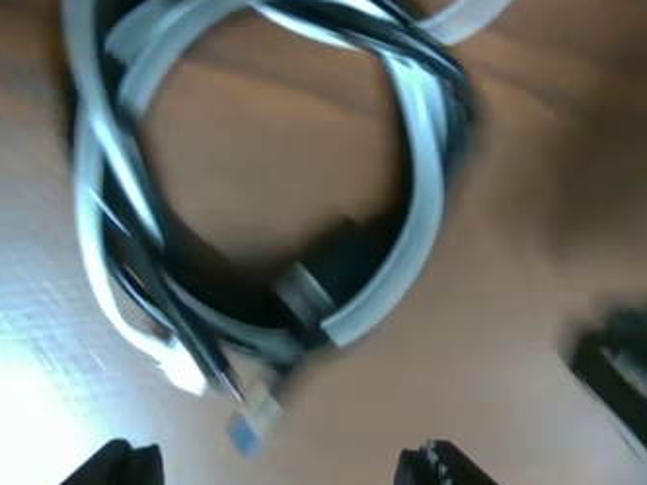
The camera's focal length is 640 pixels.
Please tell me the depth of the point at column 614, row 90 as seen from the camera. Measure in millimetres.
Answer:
267 mm from the camera.
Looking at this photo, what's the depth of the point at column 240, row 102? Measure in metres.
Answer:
The depth is 0.189 m.
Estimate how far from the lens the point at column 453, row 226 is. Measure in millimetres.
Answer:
The point at column 453, row 226 sits about 244 mm away.
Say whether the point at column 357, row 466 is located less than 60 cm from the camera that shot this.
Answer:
yes
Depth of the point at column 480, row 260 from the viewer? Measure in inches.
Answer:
10.1 in.
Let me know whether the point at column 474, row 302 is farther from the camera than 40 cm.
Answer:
no
